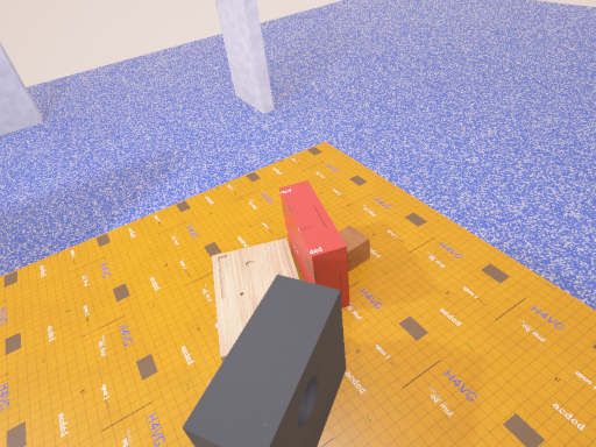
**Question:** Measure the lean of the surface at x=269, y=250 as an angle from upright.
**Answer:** 90°

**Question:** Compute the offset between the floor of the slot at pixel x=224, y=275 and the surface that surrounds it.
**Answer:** 0.5 centimeters

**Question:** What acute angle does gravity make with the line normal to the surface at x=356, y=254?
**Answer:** 89°

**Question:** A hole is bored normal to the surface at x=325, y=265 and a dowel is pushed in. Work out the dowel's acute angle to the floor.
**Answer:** 0°

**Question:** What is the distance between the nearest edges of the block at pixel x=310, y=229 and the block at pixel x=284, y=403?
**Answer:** 7.1 centimeters

